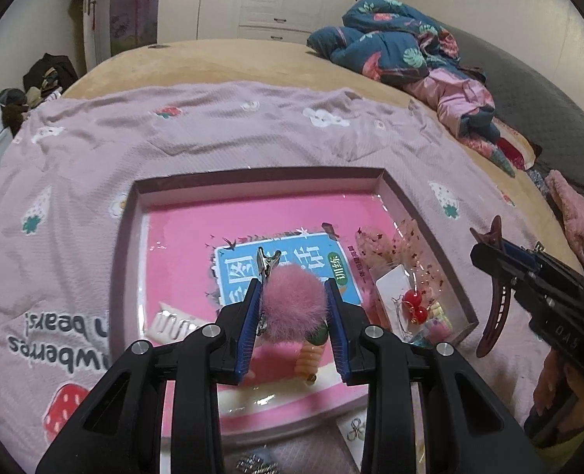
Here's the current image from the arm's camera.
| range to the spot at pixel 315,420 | 11.9 cm |
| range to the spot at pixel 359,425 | 13.3 cm |
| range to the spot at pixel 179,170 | 25.5 cm |
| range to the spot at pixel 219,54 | 70.5 cm |
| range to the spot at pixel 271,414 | 13.9 cm |
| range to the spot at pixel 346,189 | 29.5 cm |
